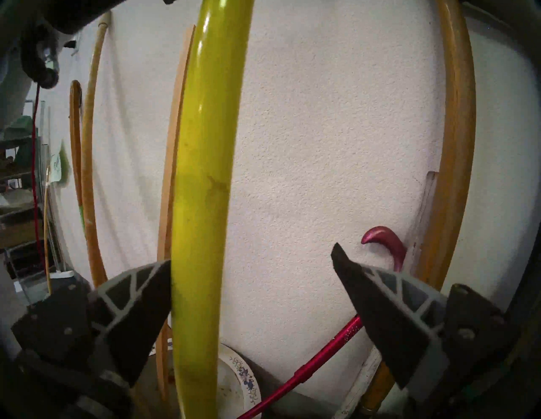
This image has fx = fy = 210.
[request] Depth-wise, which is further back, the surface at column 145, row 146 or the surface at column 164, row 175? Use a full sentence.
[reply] In this photo, of the surface at column 145, row 146 and the surface at column 164, row 175, the more distant one is the surface at column 145, row 146.
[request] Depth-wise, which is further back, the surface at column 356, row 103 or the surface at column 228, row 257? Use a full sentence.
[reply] In this photo, of the surface at column 356, row 103 and the surface at column 228, row 257, the more distant one is the surface at column 228, row 257.
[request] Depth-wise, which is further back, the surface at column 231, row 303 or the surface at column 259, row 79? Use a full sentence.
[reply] In this photo, of the surface at column 231, row 303 and the surface at column 259, row 79, the more distant one is the surface at column 231, row 303.
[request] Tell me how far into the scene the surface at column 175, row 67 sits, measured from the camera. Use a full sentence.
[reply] From the lens, the surface at column 175, row 67 is about 353 mm away.
